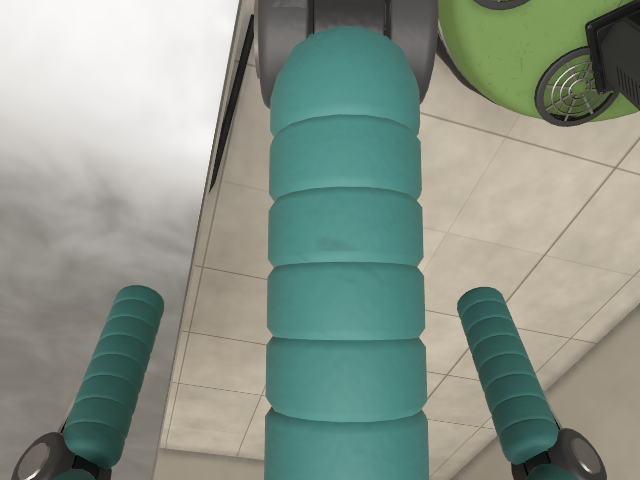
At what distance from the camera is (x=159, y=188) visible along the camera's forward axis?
1.014 ft

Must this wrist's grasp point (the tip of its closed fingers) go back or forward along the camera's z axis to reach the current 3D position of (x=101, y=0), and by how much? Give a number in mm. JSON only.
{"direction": "forward", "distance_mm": 106}

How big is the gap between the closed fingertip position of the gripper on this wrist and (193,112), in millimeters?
173

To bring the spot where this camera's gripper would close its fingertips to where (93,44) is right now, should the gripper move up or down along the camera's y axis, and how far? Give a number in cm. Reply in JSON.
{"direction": "up", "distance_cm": 9.3}

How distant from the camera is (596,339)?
1652 millimetres

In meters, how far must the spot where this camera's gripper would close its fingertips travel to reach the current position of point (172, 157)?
0.190

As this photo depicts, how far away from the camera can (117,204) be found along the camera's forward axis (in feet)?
1.039

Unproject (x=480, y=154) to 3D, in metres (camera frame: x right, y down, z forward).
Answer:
(0.375, -0.200, 1.173)

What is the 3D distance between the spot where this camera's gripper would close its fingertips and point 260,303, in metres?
1.398

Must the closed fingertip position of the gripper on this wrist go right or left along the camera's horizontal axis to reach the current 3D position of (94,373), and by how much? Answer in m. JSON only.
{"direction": "left", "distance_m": 0.053}

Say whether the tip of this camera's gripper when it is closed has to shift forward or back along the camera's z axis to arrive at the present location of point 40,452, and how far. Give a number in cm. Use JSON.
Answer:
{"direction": "back", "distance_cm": 2.3}

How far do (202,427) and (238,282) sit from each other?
0.853 meters

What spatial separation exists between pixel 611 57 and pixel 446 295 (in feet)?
2.895

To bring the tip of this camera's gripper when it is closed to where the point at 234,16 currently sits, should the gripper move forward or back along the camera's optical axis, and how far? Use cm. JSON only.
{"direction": "forward", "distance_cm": 11.2}

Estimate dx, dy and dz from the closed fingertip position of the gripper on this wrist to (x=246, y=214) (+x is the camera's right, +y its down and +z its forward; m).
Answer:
(-0.186, -0.060, 1.147)

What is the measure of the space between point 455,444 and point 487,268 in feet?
3.437

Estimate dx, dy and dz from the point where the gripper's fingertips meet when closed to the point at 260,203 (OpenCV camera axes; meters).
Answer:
(-0.148, -0.087, 1.125)

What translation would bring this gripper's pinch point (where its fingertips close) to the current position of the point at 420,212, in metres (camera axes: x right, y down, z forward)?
(0.010, 0.002, -0.088)

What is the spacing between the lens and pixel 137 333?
0.431 feet

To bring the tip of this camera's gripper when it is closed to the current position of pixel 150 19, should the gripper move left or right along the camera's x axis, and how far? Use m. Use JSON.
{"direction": "left", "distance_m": 0.081}
